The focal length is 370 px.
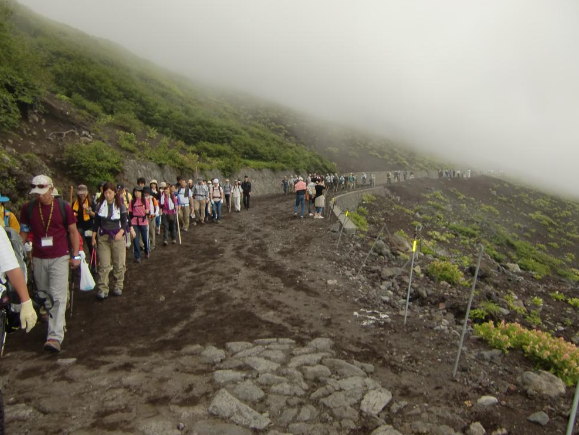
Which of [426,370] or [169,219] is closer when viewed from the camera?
[426,370]

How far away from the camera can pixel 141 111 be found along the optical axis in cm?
2982

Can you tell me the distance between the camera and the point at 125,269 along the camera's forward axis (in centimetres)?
958

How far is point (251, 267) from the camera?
11.1 meters

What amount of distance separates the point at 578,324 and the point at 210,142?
1094 inches

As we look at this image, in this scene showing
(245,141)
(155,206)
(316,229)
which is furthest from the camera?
(245,141)

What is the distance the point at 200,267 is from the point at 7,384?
636 centimetres

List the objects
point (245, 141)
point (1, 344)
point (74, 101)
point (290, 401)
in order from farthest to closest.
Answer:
1. point (245, 141)
2. point (74, 101)
3. point (290, 401)
4. point (1, 344)

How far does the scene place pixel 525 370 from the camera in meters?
6.12

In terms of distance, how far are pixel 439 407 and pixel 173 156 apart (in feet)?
71.4

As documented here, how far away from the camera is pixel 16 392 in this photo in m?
4.61

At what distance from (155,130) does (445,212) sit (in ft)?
88.7

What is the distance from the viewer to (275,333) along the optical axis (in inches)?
265

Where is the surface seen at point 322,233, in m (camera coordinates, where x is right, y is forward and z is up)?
(1.34, 15.16, -0.64)

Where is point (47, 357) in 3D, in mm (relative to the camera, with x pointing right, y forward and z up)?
(-3586, 5576, -2081)

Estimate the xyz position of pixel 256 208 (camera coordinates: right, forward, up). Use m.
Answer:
(-2.08, 23.32, 0.55)

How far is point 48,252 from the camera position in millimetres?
5838

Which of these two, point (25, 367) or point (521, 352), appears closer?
point (25, 367)

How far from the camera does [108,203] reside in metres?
8.14

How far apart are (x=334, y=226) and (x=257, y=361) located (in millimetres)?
10545

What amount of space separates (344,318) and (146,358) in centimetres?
378

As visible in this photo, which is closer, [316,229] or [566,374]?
[566,374]

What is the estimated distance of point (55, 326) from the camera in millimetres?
5917
